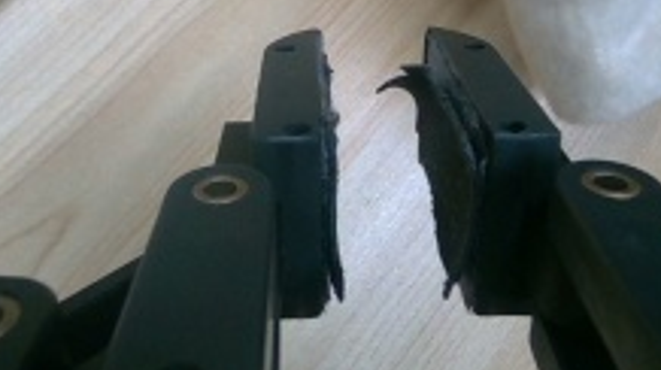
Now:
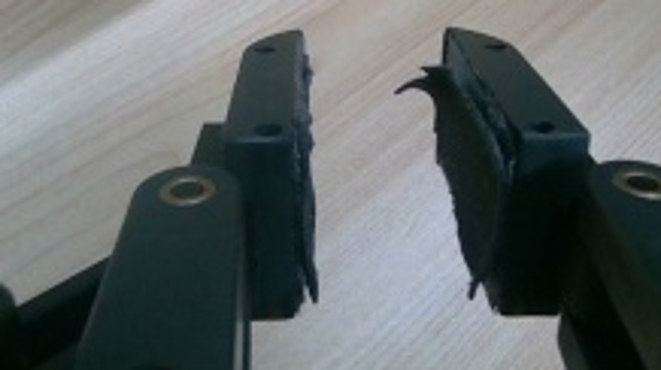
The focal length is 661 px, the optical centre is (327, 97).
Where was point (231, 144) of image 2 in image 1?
on the gripper
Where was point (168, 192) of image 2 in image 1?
on the gripper
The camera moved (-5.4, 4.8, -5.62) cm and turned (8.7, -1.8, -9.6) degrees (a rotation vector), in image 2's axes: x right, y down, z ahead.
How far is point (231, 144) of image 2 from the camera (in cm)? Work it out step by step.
Same point in image 1: it moves with the camera, so can't triangulate
Depth by eye ≈ 8.1 cm
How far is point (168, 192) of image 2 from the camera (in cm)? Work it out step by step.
Same point in image 1: it moves with the camera, so can't triangulate
Depth by eye ≈ 7.4 cm
